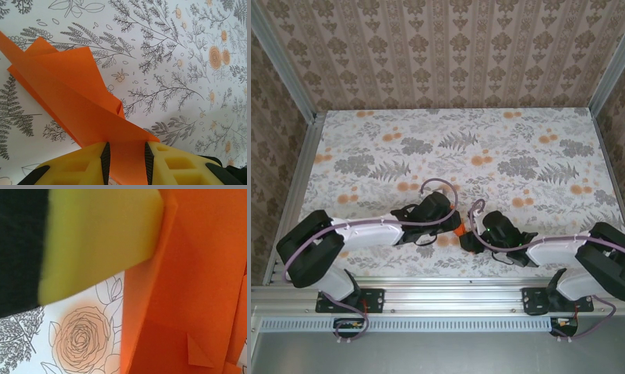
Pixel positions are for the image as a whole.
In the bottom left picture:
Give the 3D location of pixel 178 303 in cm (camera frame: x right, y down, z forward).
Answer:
(2.3, 0.9, 10.8)

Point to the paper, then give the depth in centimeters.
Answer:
(206, 260), 11.4 centimeters

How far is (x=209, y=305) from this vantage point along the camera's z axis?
0.11m

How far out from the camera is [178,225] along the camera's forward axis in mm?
120

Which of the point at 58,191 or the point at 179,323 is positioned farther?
the point at 179,323

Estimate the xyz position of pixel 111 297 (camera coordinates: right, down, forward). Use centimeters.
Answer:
(-0.7, 0.9, 14.5)

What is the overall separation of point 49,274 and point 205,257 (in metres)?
0.09

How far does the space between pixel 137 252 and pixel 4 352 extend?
14.9 cm

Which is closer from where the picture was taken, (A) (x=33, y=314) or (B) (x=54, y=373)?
(B) (x=54, y=373)

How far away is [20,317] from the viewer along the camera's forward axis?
0.18m

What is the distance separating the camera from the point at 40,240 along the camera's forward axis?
4.1 centimetres

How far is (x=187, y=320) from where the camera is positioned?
4.15 inches

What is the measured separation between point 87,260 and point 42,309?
133 mm

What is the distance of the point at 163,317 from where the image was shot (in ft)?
0.34

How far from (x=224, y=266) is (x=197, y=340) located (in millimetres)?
34

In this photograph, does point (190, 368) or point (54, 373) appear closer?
point (190, 368)

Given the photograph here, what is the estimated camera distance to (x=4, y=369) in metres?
0.17

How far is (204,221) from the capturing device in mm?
120
